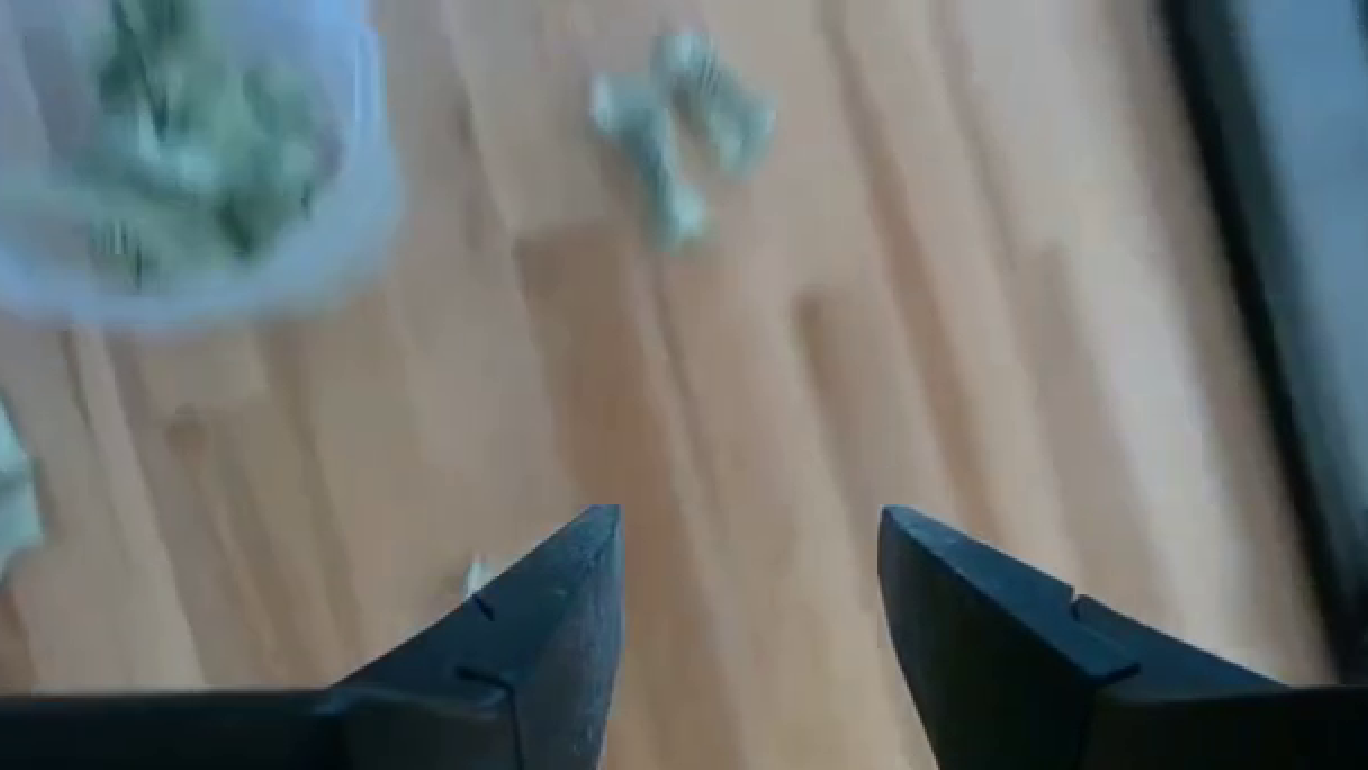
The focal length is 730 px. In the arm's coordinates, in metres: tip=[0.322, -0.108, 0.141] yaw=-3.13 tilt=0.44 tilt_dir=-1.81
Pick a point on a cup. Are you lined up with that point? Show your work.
Cup: at (174, 158)
Where the gripper would land: (673, 489)
Offset right in the picture ≈ -0.166 m
Offset up in the picture ≈ 0.107 m
Picture right, in the arm's axes = (cos(yaw), sin(yaw)) = (cos(-3.13), sin(-3.13)) = (-1.000, -0.012)
Picture up, in the arm's axes = (-sin(yaw), cos(yaw)) = (0.012, -1.000)
Move = offset right · picture right + offset up · picture up = -0.166 · (-1.000, -0.012) + 0.107 · (0.012, -1.000) = (0.167, -0.105) m
Goal = tip + move = (0.322, -0.108) + (0.167, -0.105) = (0.489, -0.213) m
Distance to move = √(0.167² + (-0.105)²) = 0.197 m
Lined up (within 0.02 m)? 0.197 ≥ 0.02, so no
